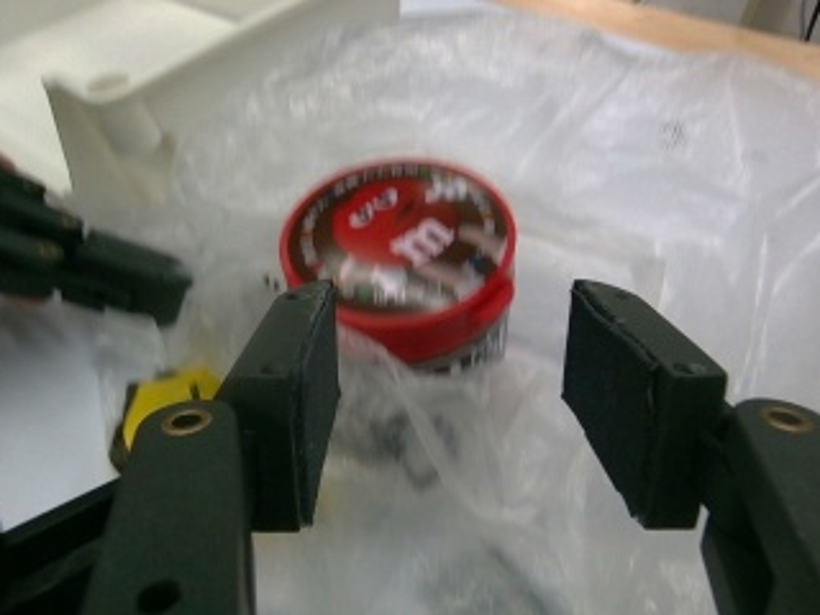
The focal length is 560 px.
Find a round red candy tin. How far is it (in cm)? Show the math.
Position in the image: (398, 231)
Edge pixels: (279, 256), (510, 268)
Apparent span = √((510 - 279)² + (268 - 256)²) = 231 px
Real span ≈ 6.1 cm
Depth = focal length · real span / apparent span = 560 · 6.1 / 231 = 14.8 cm
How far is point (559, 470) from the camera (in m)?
0.178
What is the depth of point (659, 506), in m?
0.077
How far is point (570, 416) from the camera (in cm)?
18.9
